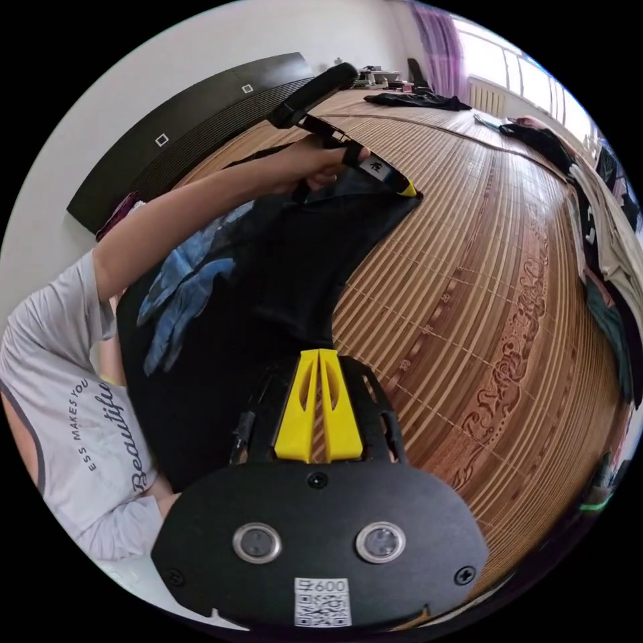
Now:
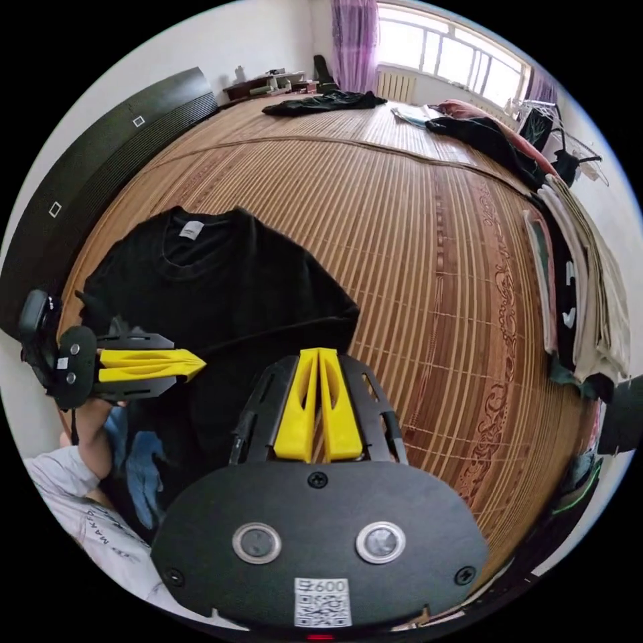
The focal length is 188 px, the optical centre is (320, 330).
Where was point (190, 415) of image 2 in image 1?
[276, 239]
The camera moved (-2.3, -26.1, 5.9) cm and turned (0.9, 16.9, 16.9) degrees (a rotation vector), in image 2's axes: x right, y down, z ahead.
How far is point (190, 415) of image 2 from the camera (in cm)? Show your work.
Match in image 1: (276, 239)
Lens distortion: too large to triangulate
Estimated depth ≈ 23.6 cm
